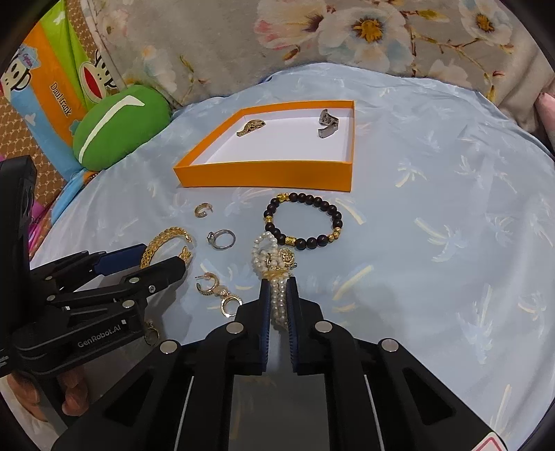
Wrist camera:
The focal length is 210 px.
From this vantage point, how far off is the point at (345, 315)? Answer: 11.9 cm.
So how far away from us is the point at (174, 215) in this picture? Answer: 22.0 cm.
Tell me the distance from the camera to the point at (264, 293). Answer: 10.4 cm.
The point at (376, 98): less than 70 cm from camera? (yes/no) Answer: Yes.
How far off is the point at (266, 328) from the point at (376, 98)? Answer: 41.2 cm.
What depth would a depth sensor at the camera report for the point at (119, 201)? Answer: 28.9 cm.
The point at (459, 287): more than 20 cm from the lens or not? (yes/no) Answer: No.
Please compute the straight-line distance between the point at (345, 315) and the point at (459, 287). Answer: 8.7 cm.
